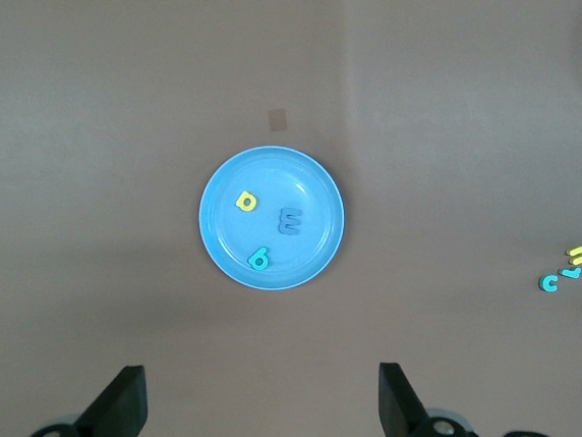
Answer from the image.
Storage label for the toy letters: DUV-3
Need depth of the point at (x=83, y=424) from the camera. 11.3 centimetres
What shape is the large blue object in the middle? Round, like a disc
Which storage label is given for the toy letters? DUV-3
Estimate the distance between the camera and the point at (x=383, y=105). 54.7 centimetres
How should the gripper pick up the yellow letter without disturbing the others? Pinch it gently by its edges and lift it straight up.
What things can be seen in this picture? A blue plate, colourful letters and dark gripper parts
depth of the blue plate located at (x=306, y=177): 54.8 centimetres
